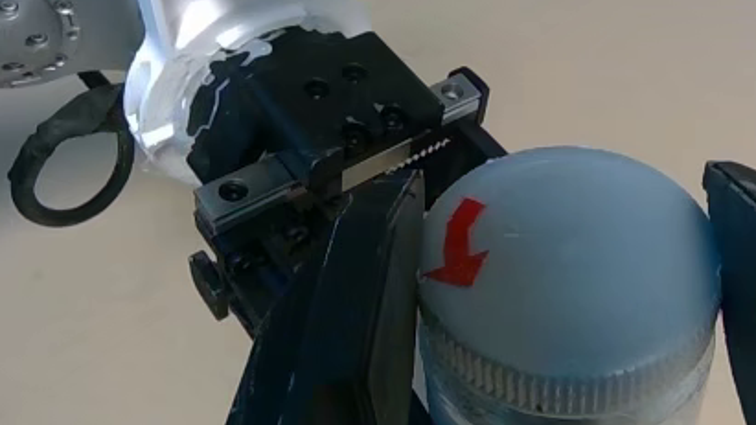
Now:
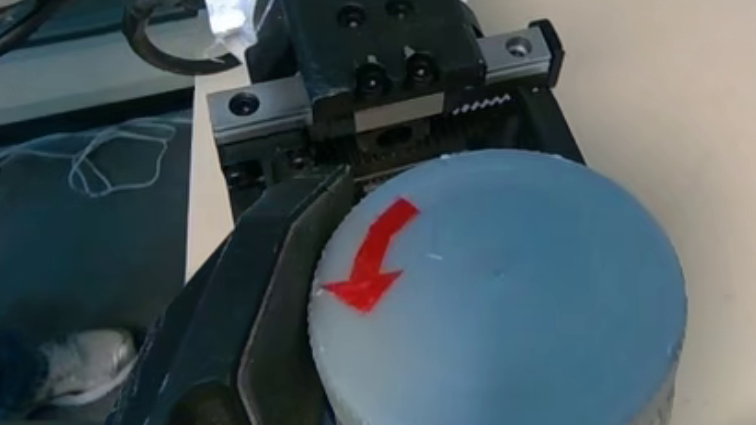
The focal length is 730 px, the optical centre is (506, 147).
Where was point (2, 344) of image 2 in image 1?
out of view
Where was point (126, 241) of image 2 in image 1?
out of view
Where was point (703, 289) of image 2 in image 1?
hidden
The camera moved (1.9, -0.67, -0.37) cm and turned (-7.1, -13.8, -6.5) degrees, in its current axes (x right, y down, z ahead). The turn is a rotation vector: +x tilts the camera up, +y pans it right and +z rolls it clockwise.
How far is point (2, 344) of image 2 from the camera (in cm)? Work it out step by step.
Match in image 1: out of view, so can't triangulate
Depth: about 88.7 cm
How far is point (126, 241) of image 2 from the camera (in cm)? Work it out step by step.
Match in image 1: out of view, so can't triangulate
Depth: about 110.7 cm
